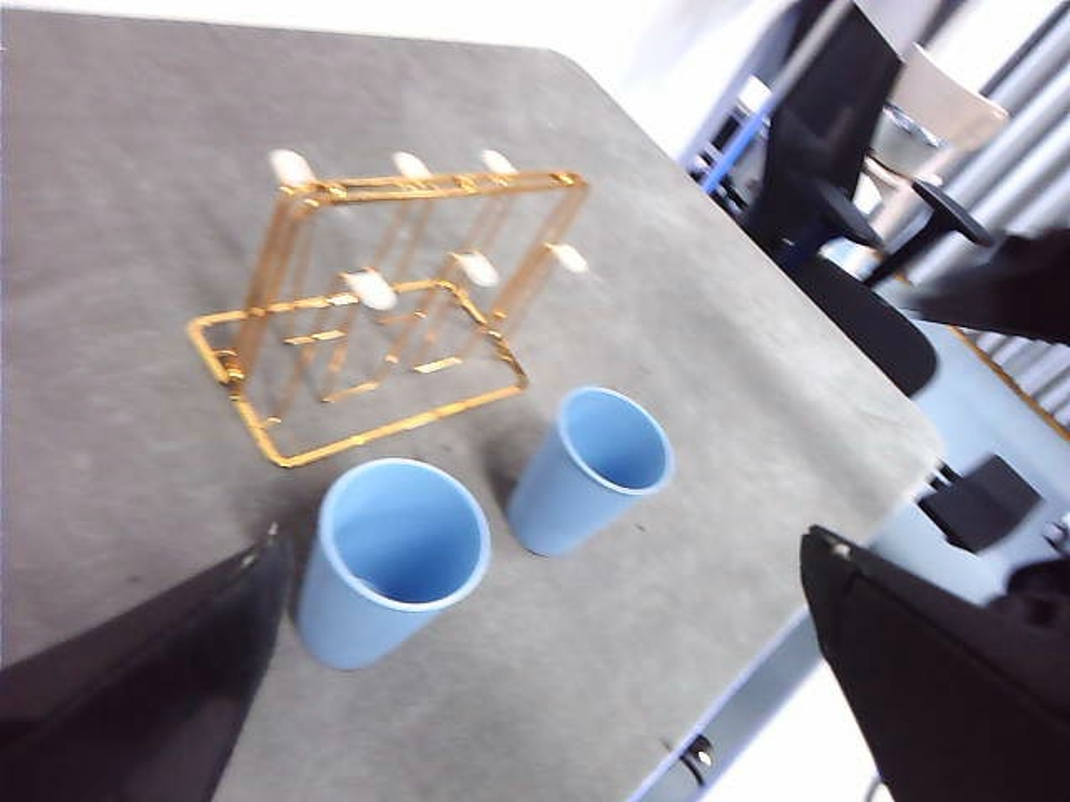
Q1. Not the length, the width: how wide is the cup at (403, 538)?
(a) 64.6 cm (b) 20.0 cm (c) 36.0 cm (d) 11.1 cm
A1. d

